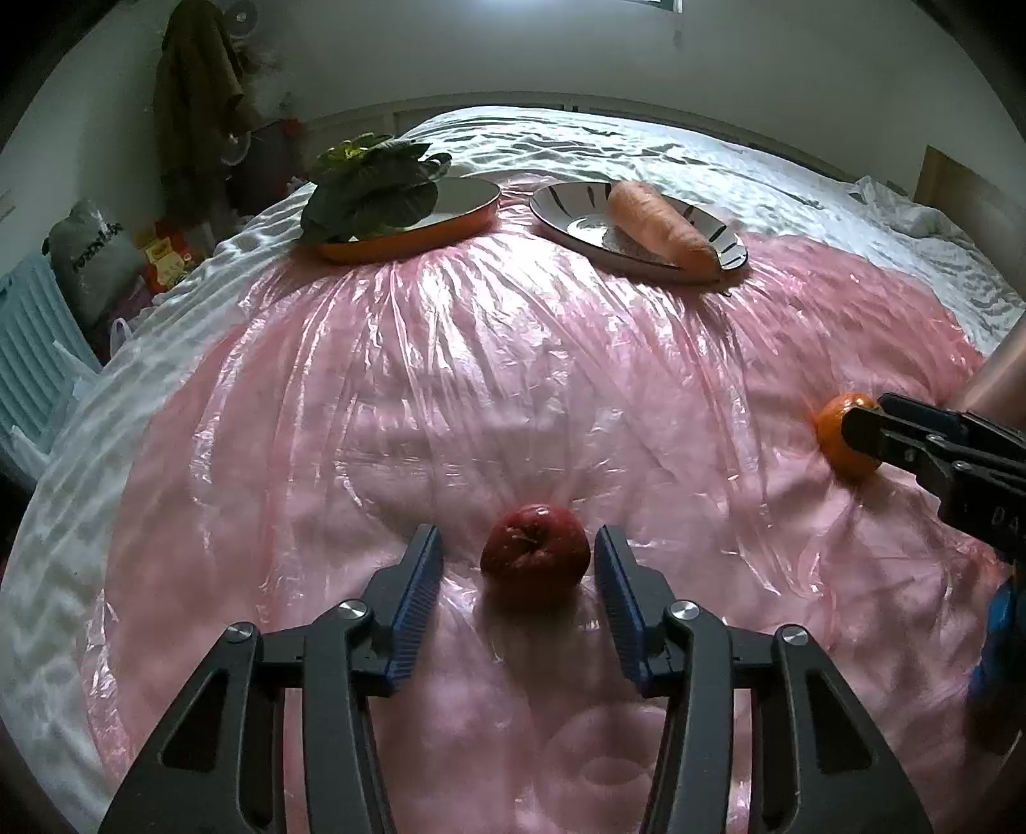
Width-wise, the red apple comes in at 30mm.
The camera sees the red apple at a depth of 99mm.
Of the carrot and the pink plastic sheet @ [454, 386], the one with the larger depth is the carrot.
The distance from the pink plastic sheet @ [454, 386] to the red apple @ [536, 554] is 81mm.
